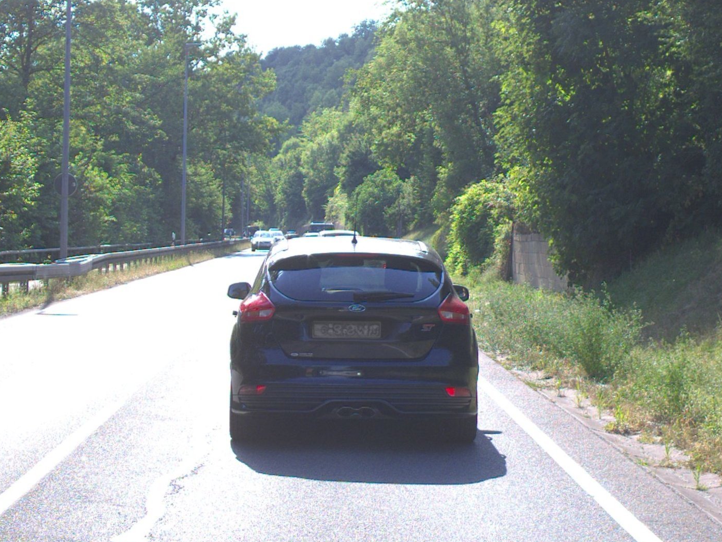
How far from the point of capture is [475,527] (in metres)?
9.17

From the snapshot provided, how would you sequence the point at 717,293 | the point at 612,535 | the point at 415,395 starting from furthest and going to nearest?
the point at 717,293 > the point at 415,395 > the point at 612,535

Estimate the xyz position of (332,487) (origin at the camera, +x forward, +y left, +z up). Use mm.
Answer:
(10505, 169, -1274)

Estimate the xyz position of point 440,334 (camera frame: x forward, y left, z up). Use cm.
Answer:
(1190, -53, -42)

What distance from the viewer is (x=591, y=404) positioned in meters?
16.0

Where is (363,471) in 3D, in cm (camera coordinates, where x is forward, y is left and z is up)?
(1125, -1, -126)

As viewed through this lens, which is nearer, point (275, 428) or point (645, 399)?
point (275, 428)

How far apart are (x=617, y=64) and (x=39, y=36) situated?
46.0 meters

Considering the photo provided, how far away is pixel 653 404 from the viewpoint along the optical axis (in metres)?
15.0

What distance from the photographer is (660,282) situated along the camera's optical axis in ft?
87.7

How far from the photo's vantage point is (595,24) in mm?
27928

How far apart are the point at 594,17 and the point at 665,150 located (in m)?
2.48

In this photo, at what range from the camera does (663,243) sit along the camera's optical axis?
30.2 meters

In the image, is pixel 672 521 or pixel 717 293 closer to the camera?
pixel 672 521

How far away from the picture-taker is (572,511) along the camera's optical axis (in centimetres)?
976

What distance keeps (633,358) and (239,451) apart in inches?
273

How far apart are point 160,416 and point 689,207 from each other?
15605 millimetres

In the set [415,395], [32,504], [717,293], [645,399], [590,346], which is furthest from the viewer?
[717,293]

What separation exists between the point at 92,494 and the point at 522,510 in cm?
243

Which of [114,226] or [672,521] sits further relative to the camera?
[114,226]

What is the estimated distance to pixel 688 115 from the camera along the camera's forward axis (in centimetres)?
2780

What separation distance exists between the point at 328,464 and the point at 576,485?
1.73m

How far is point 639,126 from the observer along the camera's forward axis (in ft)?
93.3
